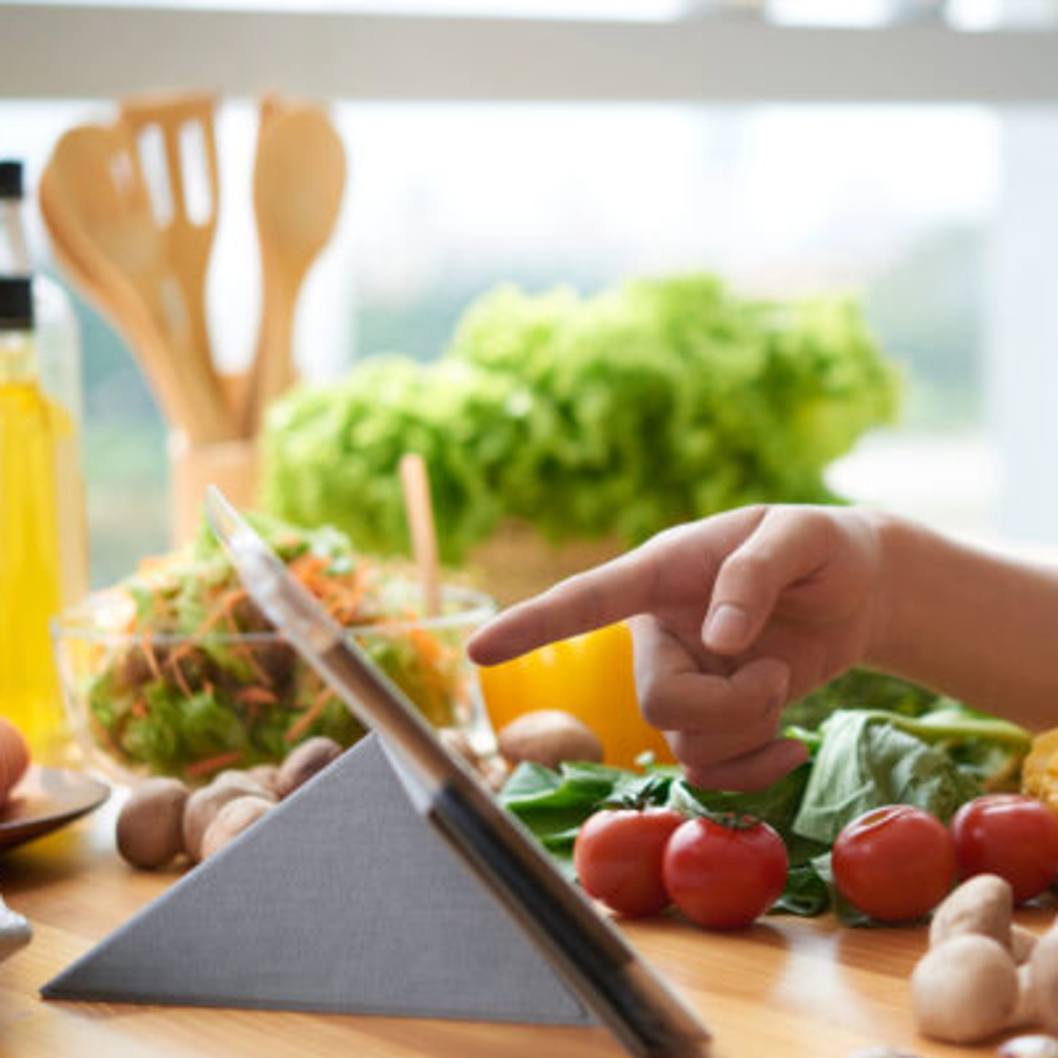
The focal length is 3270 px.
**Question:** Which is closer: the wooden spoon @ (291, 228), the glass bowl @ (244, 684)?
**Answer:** The glass bowl.

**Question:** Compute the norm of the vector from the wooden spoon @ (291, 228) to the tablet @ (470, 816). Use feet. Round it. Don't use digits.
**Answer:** Three feet.

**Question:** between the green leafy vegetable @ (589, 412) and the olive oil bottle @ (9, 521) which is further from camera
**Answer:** The green leafy vegetable.

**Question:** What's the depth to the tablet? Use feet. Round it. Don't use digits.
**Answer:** Three feet.

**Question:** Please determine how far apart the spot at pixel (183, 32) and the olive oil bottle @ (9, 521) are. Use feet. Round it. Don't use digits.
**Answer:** Two feet.

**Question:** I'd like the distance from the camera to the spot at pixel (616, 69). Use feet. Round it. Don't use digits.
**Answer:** Seven feet.

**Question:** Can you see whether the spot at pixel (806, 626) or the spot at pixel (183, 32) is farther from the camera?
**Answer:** The spot at pixel (183, 32).

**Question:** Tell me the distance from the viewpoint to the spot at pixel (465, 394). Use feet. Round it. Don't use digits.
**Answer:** Six feet.

